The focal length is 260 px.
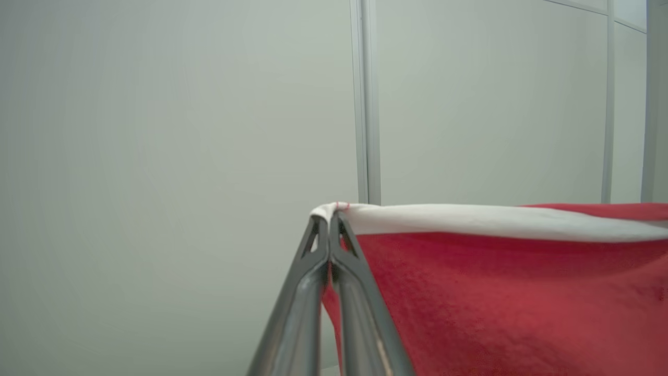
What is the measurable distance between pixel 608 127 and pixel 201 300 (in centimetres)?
137.7

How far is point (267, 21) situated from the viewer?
57.3 cm

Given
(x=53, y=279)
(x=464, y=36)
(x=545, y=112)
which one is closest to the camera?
(x=53, y=279)

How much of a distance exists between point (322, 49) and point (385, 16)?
200 millimetres

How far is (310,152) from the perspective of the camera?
64.0 centimetres

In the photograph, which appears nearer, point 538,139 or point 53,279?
point 53,279

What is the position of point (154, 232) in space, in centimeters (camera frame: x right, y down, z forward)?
(-39.9, 7.4, 55.9)

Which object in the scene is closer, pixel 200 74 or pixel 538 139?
pixel 200 74

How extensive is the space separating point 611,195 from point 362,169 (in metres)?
1.027

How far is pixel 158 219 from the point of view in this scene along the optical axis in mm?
558

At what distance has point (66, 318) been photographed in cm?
52.3

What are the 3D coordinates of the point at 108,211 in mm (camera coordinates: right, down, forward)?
(-479, 26, 528)

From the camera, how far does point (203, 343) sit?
0.610 meters

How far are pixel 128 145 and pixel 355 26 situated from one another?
0.592 metres

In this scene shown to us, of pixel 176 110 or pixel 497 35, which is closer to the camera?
pixel 176 110

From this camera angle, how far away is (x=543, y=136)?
847 mm

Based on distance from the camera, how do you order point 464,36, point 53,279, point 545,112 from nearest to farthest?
point 53,279 → point 464,36 → point 545,112

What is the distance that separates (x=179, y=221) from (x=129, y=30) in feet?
1.339

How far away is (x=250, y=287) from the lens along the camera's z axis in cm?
63.4

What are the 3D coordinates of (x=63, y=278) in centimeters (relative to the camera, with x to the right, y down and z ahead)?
(-57.7, 17.0, 51.6)

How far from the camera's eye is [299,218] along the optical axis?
2.141 feet

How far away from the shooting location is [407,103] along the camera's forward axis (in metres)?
0.701

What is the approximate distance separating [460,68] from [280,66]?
51.9cm
